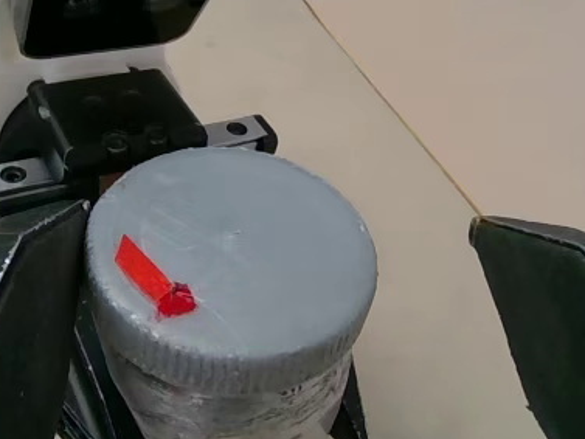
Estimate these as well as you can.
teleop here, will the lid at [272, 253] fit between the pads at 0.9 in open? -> No.
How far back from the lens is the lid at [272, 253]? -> 9.5 cm.
